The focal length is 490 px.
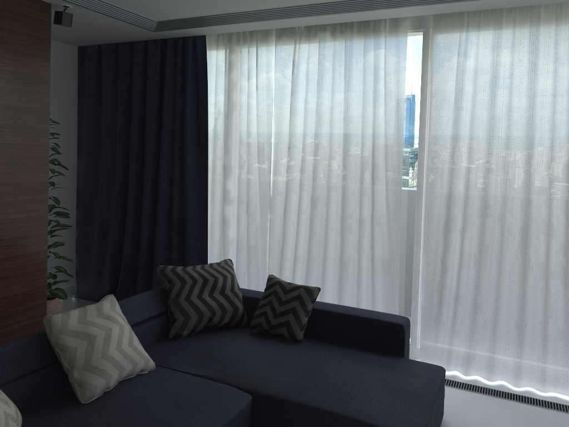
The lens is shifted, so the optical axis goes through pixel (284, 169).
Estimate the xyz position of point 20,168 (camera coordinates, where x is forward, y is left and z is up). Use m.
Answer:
(3.34, 1.80, 0.01)

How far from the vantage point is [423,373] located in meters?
2.81

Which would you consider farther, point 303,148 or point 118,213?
point 118,213

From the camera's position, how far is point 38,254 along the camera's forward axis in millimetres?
3496

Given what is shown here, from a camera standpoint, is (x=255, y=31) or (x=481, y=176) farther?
(x=255, y=31)

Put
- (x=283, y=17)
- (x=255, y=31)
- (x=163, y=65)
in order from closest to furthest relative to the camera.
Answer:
(x=283, y=17)
(x=255, y=31)
(x=163, y=65)

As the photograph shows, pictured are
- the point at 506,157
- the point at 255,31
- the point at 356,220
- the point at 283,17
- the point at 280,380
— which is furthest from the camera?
the point at 255,31

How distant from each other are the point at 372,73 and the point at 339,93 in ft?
1.00

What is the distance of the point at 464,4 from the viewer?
10.6 feet

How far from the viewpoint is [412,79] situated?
12.3 feet

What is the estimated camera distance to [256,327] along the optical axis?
3271 mm

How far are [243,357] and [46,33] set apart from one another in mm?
2594

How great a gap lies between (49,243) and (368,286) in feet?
10.2

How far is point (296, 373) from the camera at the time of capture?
2.71 meters

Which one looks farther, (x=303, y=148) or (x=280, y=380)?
(x=303, y=148)

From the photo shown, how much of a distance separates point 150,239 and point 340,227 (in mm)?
1900

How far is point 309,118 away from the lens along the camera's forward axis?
4.03 meters

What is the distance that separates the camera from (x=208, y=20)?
12.4ft

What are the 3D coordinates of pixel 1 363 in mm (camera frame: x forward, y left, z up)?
(2243, 1291, -887)

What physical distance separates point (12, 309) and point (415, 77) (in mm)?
3319

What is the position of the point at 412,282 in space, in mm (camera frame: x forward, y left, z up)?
(3776, -985, -869)

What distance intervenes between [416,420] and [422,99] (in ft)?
7.29

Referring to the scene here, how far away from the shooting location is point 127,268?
187 inches
